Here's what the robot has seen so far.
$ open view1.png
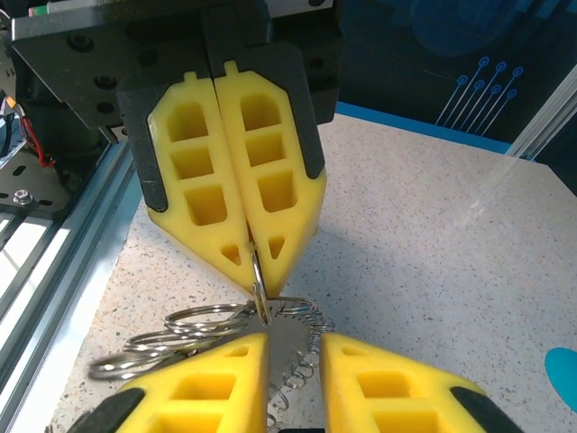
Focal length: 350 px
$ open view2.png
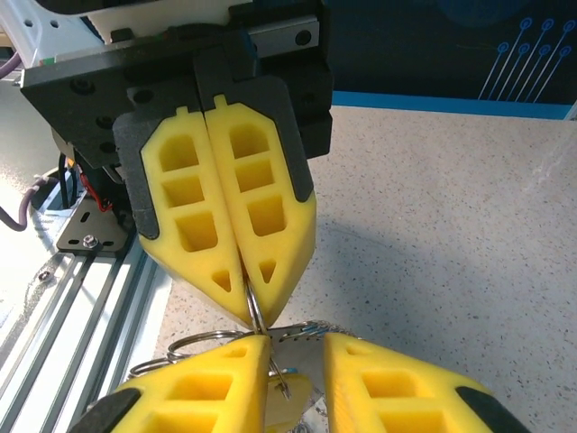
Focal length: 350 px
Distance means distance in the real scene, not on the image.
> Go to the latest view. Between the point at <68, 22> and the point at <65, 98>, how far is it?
10.4 inches
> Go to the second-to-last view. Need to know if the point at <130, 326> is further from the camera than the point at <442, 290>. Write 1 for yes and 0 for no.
0
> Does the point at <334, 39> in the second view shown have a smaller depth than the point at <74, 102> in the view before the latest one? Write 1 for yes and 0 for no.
0
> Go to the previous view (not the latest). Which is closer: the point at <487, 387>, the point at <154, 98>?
The point at <154, 98>
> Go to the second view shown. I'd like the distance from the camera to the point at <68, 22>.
11.9 inches
